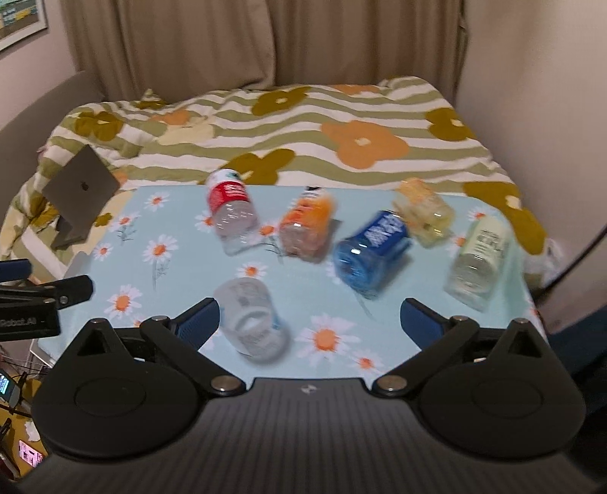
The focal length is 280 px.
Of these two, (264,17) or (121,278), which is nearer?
(121,278)

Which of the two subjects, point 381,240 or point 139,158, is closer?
point 381,240

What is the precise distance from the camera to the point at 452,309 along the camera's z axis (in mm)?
309

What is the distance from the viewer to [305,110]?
98.1 cm

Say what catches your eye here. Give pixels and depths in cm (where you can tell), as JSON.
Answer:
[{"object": "red-labelled bottle", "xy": [229, 209], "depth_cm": 36.6}, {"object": "cup", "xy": [252, 319]}]

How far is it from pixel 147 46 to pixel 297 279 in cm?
166.7

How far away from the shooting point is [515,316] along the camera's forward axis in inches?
10.43

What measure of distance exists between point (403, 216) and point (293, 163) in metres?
0.452

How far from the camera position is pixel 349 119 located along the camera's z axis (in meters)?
0.977

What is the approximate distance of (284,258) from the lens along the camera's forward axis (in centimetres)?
37.5

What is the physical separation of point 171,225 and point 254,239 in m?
0.155

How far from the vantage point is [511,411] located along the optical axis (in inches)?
1.50

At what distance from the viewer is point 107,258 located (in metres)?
0.390

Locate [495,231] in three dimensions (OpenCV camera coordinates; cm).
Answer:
(24.1, -0.6, 30.5)

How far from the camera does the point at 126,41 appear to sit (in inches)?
42.49

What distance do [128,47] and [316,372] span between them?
1.827 meters

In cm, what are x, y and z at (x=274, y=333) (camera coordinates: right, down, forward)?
(-3.2, 9.4, 26.4)

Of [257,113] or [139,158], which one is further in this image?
[257,113]
